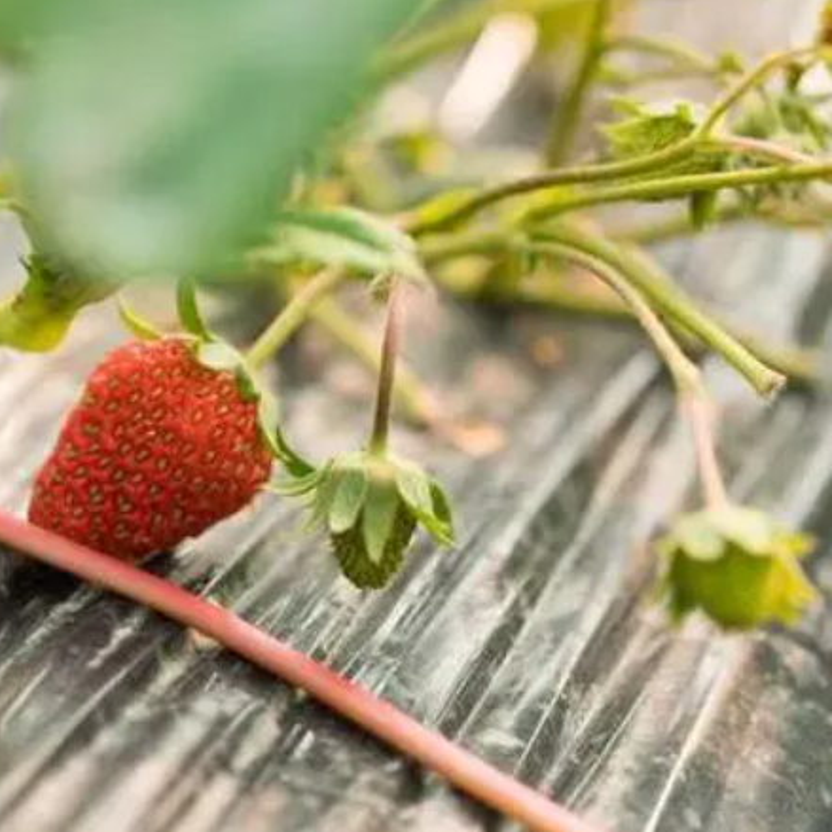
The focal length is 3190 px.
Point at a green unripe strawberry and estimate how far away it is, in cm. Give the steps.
Pixel: (372, 512)
Edges: (275, 486), (453, 537)
Apparent size = sqrt((453 - 275)**2 + (537 - 486)**2) = 185 px
Real size ~ 2.6 cm
Depth = focal length * real size / apparent size = 3190 * 2.6 / 185 = 44.8 cm
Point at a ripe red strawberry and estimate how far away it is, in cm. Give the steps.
Pixel: (152, 453)
Edges: (44, 527), (239, 391)
Apparent size = sqrt((239 - 44)**2 + (527 - 391)**2) = 238 px
Real size ~ 3.4 cm
Depth = focal length * real size / apparent size = 3190 * 3.4 / 238 = 45.6 cm
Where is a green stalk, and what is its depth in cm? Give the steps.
Pixel: (626, 165)
Edges: (417, 234), (823, 52)
Apparent size = sqrt((823 - 417)**2 + (234 - 52)**2) = 445 px
Real size ~ 6.3 cm
Depth = focal length * real size / apparent size = 3190 * 6.3 / 445 = 45.2 cm
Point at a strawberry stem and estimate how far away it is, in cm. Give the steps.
Pixel: (673, 364)
Edges: (556, 243), (728, 501)
Apparent size = sqrt((728 - 556)**2 + (501 - 243)**2) = 310 px
Real size ~ 4.2 cm
Depth = focal length * real size / apparent size = 3190 * 4.2 / 310 = 43.2 cm
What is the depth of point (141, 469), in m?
0.455
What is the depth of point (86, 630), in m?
0.455
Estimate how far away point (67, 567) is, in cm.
46.0
